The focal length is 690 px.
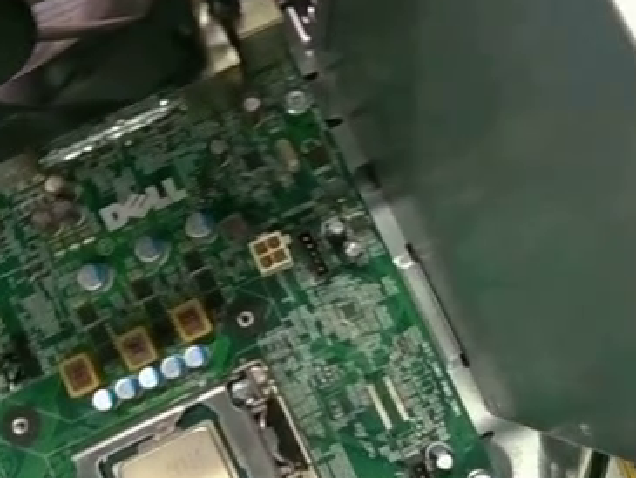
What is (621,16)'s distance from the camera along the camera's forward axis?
8.1cm

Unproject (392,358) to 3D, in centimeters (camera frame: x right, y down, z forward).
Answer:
(2.3, 3.7, 21.3)

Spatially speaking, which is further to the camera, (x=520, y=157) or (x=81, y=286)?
(x=81, y=286)

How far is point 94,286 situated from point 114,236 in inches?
0.73

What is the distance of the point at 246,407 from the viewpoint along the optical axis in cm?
20.5

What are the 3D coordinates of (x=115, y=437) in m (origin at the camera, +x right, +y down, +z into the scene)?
(-0.061, 0.059, 0.202)

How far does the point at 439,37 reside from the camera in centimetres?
13.3

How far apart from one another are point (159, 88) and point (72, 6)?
2.8 cm

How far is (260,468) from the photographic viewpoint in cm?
20.3

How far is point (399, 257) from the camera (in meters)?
0.23

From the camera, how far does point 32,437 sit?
204 millimetres

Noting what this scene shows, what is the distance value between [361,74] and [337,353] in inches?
3.27

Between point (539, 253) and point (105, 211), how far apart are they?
0.14 meters

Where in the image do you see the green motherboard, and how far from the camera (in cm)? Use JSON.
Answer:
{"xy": [23, 297], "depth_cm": 21.1}

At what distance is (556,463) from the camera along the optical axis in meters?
0.22

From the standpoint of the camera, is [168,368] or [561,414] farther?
[168,368]

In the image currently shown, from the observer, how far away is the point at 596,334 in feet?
0.40
